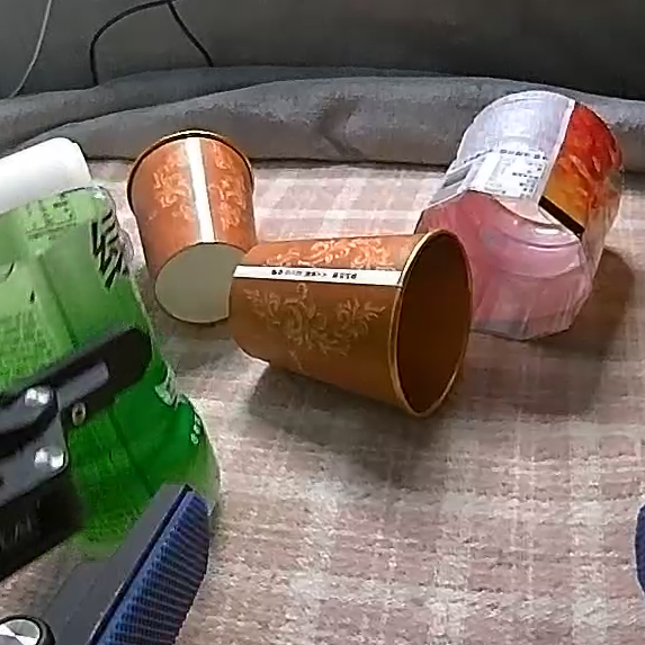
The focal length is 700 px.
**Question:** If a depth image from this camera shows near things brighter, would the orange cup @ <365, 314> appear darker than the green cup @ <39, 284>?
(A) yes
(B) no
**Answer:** A

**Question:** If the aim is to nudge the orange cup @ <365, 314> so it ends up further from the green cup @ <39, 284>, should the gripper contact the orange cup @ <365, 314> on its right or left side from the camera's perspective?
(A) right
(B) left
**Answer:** B

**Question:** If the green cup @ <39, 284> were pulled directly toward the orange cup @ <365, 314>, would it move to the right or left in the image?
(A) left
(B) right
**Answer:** B

